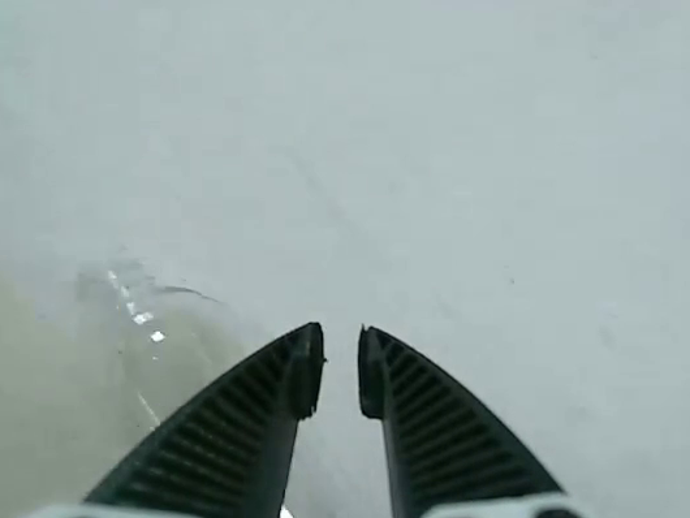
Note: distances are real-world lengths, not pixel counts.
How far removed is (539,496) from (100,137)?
0.581ft

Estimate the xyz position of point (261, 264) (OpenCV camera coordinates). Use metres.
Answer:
(-0.028, 0.002, 0.199)

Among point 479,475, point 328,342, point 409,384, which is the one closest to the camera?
point 479,475

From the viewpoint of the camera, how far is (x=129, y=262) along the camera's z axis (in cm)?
19.7

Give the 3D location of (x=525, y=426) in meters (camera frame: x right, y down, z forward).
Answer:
(0.062, 0.058, 0.201)

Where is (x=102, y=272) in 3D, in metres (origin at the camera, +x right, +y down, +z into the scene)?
(-0.080, 0.005, 0.196)

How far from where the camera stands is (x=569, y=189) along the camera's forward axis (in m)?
0.21

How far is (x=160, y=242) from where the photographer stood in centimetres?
19.8

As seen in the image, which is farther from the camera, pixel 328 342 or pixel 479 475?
pixel 328 342

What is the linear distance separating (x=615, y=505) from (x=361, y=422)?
0.09 meters

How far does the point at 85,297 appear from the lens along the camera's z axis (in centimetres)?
19.5

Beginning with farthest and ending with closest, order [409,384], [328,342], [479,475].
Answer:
[328,342], [409,384], [479,475]

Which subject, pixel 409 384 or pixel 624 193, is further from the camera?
pixel 624 193

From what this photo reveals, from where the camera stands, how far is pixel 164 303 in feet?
0.64

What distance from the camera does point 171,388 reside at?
0.20 meters

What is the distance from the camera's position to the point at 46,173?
19.8cm

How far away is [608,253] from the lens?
0.678 feet

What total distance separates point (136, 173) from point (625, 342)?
0.587 ft

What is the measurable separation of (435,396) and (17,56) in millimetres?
184

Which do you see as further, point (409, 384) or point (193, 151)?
point (193, 151)

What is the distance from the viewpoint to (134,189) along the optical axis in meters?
0.20

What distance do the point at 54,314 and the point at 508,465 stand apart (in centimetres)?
16.0

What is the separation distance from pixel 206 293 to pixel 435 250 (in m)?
0.08
